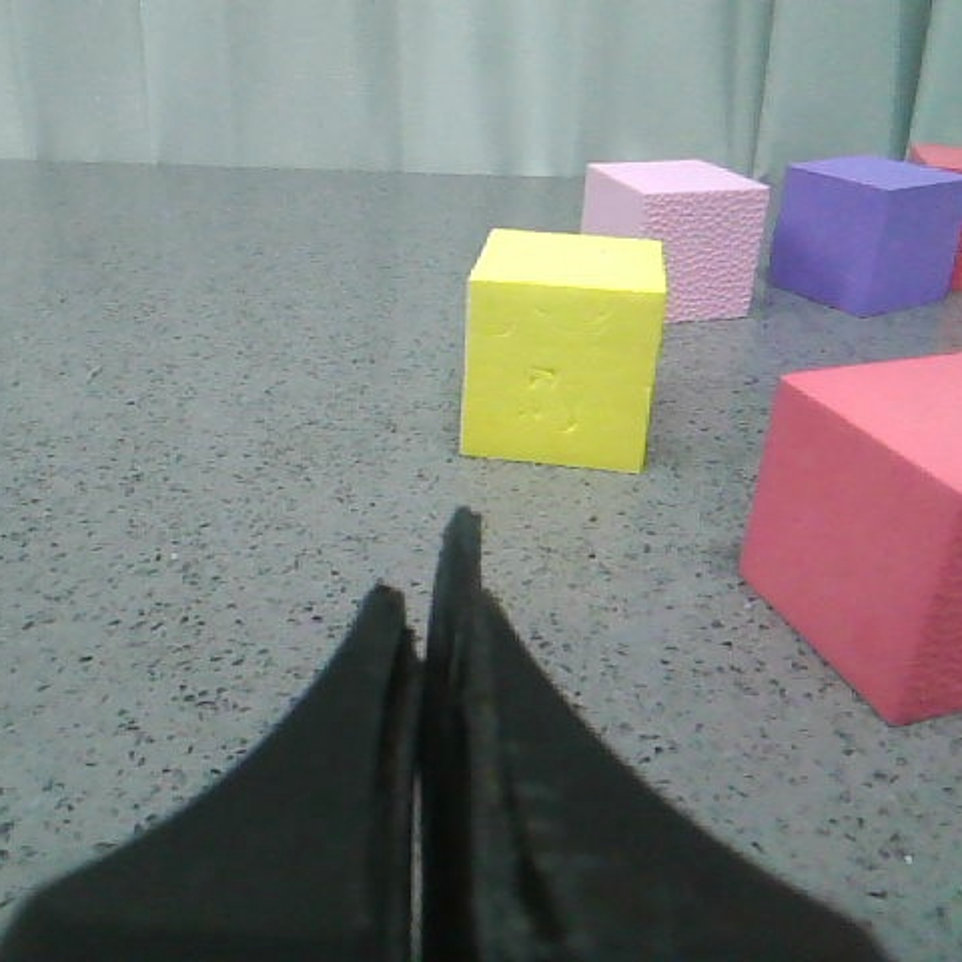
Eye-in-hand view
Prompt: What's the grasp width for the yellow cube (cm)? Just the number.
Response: 5.8

